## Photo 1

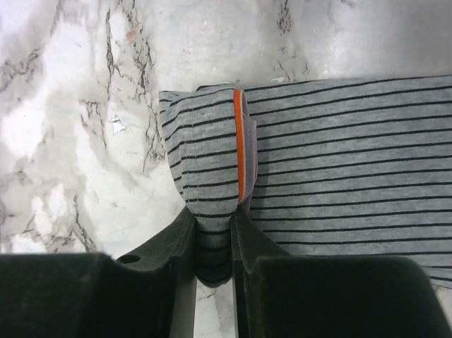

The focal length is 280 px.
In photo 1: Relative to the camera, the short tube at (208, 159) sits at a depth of 11.0 cm.
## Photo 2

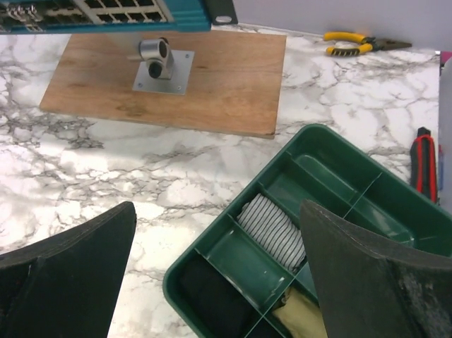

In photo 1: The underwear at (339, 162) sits 13.4 cm from the camera.
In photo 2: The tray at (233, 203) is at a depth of 36.0 cm.
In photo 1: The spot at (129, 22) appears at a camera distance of 14.8 cm.
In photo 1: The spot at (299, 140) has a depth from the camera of 13.6 cm.
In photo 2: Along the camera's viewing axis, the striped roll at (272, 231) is 36.7 cm out.
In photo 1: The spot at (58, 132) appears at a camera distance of 17.1 cm.
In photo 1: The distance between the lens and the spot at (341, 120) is 13.2 cm.
